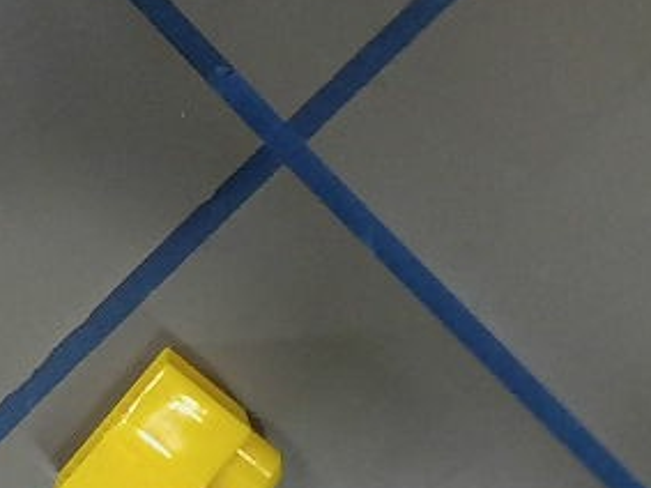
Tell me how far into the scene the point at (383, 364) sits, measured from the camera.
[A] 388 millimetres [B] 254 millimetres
A
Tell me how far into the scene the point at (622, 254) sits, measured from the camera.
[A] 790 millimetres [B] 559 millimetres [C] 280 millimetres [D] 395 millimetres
D
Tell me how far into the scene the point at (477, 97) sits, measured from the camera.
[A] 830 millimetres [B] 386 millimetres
B
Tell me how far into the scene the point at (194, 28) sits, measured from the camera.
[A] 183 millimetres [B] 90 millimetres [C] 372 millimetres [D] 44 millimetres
C
